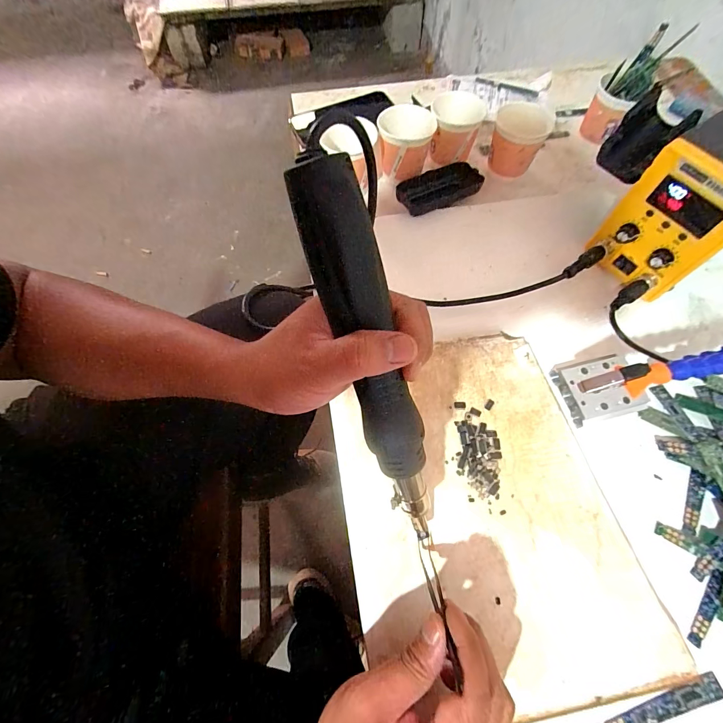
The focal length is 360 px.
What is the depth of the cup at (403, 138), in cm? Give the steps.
Endpoints: (396, 104), (396, 183)
True size ≈ 10.2 cm
Apparent size = 183 - 104 = 79 px
Depth = focal length · true size / apparent size = 360 · 10.2 / 79 = 46.5 cm
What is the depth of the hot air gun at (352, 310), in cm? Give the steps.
Endpoints: (313, 156), (425, 536)
True size ≈ 23.5 cm
Apparent size = √((425 - 313)² + (536 - 156)²) = 396 px
Depth = focal length · true size / apparent size = 360 · 23.5 / 396 = 21.4 cm
